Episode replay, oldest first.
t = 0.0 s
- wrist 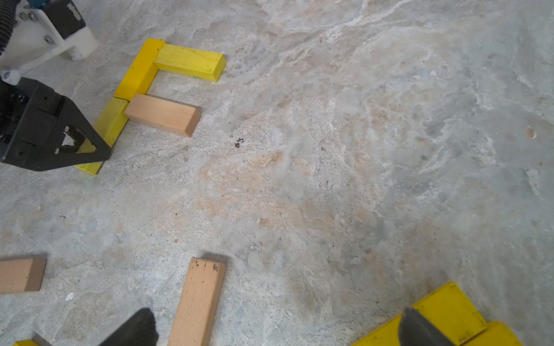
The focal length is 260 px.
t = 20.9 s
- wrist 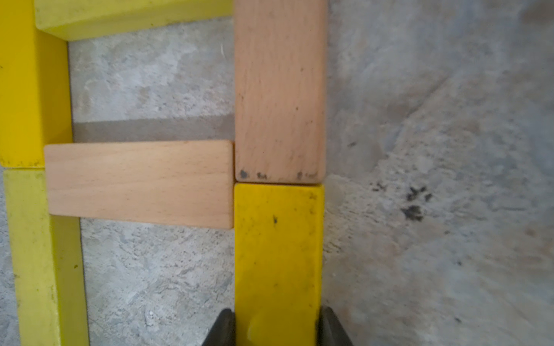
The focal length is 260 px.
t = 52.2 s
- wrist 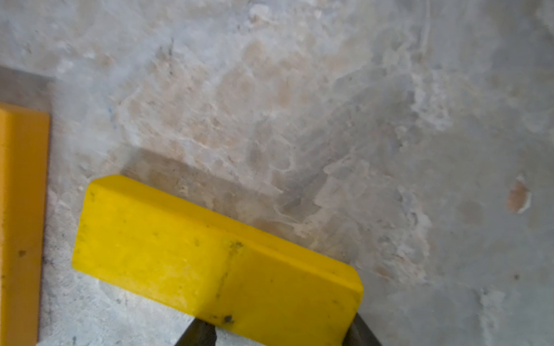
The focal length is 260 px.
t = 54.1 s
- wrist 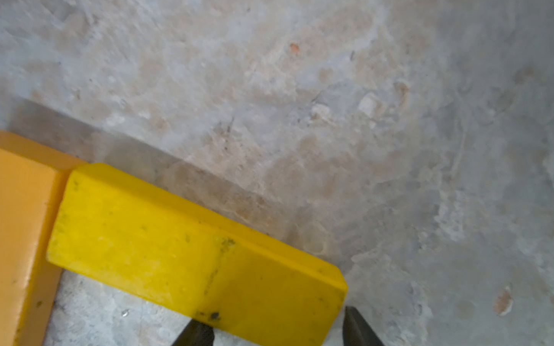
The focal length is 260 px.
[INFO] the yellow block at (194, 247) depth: 7.7 centimetres
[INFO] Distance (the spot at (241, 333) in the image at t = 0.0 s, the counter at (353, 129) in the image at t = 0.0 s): 19.8 centimetres
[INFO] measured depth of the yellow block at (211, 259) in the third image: 7.9 centimetres
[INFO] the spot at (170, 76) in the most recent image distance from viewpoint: 8.6 centimetres
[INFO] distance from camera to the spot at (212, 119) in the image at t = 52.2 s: 9.0 centimetres
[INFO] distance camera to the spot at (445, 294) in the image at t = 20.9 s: 8.7 centimetres
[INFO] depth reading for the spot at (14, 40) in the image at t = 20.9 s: 11.1 centimetres
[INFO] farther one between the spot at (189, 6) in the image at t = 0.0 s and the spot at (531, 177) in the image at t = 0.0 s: the spot at (189, 6) in the image at t = 0.0 s
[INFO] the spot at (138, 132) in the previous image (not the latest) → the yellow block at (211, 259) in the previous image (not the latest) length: 5.0 centimetres
